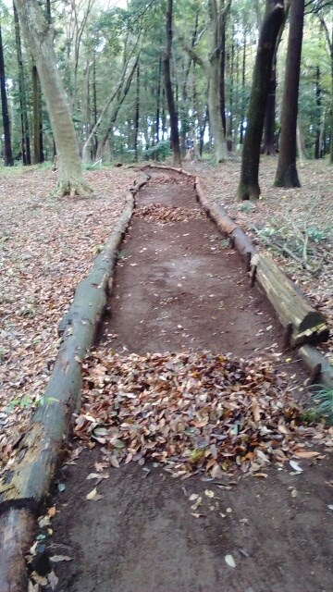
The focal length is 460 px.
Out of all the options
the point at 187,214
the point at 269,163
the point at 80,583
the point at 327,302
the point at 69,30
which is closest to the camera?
the point at 80,583

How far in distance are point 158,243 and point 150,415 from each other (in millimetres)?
5608

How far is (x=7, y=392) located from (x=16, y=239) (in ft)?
19.0

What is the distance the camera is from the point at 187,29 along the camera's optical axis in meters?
28.8

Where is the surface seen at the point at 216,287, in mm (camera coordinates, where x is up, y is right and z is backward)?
(130, 748, -6855)

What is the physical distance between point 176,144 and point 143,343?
672 inches

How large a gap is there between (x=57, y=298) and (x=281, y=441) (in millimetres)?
3995

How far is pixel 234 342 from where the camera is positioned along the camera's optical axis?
5262mm

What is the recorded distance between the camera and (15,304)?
21.3 ft

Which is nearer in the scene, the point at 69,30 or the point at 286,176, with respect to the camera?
the point at 286,176

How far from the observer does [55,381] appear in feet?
13.5

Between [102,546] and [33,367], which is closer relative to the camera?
[102,546]

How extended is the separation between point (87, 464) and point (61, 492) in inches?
12.6

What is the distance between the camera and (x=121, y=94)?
33500 millimetres

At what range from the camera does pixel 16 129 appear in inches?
1468

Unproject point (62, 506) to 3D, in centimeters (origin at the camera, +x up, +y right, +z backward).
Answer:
(-141, -70, -310)

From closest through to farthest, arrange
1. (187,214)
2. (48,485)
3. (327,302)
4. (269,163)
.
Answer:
(48,485) < (327,302) < (187,214) < (269,163)

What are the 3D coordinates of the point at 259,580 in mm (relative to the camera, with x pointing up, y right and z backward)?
(-1568, 512, -2547)

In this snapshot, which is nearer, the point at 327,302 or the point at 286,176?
the point at 327,302

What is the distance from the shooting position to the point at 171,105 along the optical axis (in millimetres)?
19578

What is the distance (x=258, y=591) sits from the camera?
249cm

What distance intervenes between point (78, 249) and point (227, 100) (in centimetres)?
2915

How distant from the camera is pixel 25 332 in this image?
5.74 metres
